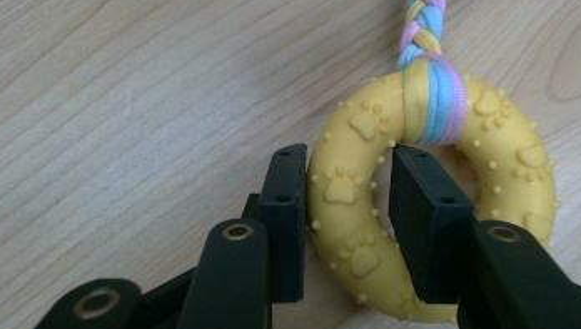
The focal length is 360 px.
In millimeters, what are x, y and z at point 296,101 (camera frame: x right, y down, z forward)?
(2, -22, 123)

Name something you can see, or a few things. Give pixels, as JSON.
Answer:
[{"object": "braided pastel rope", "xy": [426, 4]}, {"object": "yellow rubber ring", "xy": [348, 204]}]

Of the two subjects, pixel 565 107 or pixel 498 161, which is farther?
pixel 565 107

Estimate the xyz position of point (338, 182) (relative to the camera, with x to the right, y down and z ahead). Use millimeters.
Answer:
(11, 4, 86)

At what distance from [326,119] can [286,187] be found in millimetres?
49

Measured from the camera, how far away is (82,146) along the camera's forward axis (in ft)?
0.406

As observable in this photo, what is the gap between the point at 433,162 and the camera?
0.278 ft

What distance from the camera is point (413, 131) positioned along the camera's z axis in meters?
0.090

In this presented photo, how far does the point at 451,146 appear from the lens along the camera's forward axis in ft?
0.330

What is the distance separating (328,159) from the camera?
0.088 m

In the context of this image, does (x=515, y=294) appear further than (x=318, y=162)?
No

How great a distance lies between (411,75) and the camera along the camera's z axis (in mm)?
88

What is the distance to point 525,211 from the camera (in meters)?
0.082

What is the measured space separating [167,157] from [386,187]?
71 millimetres

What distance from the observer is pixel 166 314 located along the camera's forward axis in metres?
0.066

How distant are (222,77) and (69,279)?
0.080 meters

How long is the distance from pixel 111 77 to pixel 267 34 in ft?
0.183

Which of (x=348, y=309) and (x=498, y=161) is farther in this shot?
(x=348, y=309)
